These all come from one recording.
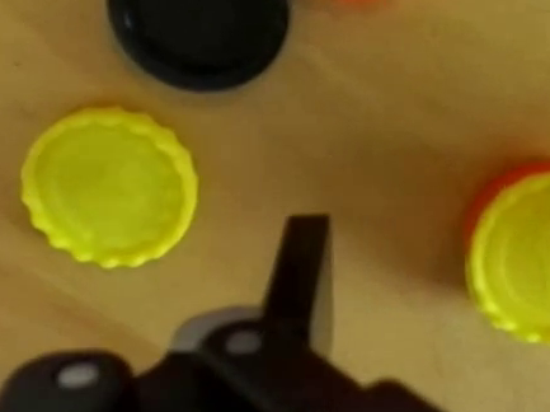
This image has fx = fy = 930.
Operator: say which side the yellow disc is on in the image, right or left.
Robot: Left
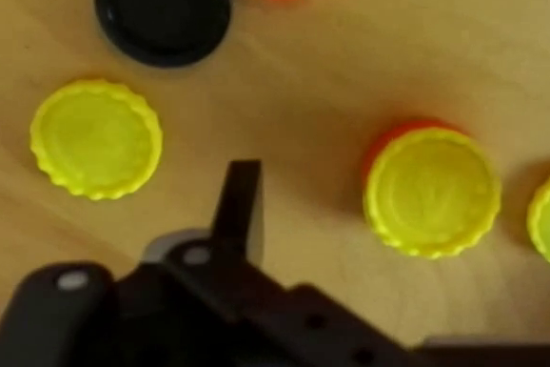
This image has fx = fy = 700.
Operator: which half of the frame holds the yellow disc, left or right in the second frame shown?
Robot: Left
